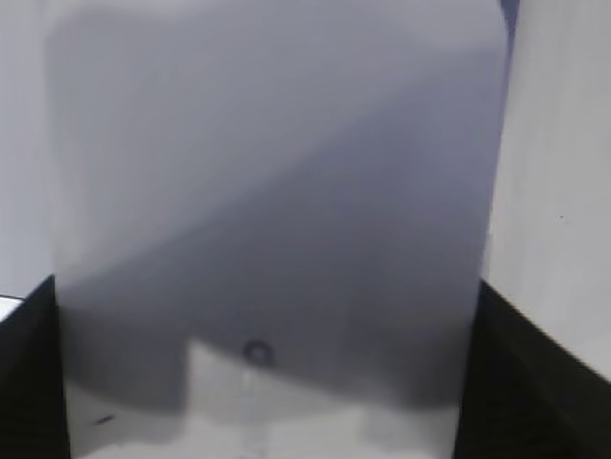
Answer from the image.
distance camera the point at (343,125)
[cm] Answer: 9.3 cm.
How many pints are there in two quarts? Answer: Four pints
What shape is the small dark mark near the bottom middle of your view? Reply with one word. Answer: Ring
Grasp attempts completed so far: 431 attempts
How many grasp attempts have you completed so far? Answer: I have completed 431 grasp attempts so far.
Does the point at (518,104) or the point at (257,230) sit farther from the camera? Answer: The point at (518,104).
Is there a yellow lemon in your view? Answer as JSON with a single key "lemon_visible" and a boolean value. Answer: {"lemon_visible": false}
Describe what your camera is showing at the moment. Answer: A large, blurry grey-white surface fills most of the view, with a darker shadowed area across its lower part. Black shapes sit in the two bottom corners, and a paler surface is visible along the right side. Everything up close is out of focus, so it's hard to say what the large object is.
